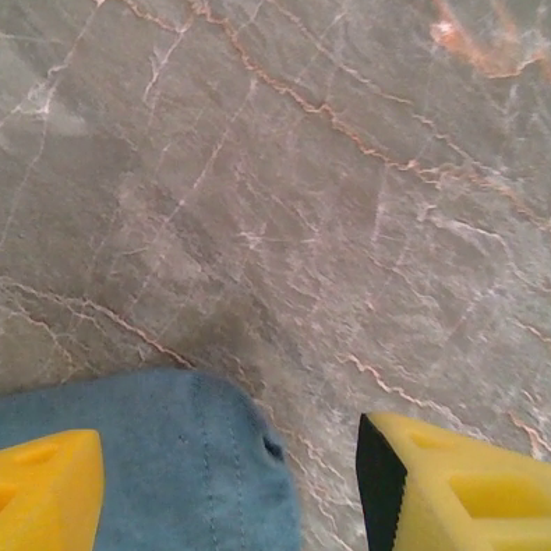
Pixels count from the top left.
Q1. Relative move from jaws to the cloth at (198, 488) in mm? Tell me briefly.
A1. Looks like 6 mm left, 27 mm down and 13 mm forward.

